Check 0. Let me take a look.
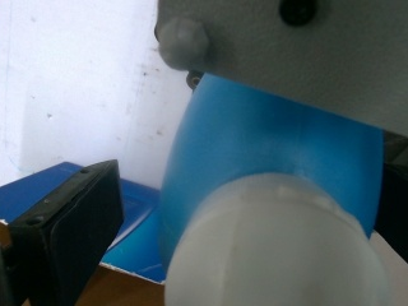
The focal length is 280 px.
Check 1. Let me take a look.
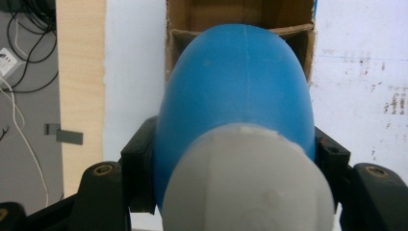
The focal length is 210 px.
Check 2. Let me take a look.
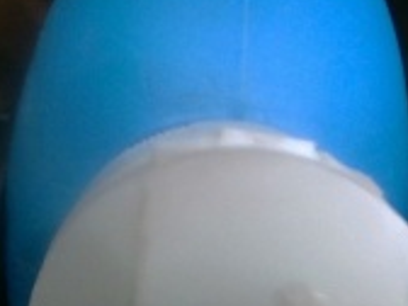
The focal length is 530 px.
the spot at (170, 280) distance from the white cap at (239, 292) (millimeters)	7
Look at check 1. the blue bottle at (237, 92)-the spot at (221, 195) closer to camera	spot at (221, 195)
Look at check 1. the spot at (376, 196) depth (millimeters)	65
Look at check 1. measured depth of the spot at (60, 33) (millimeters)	311
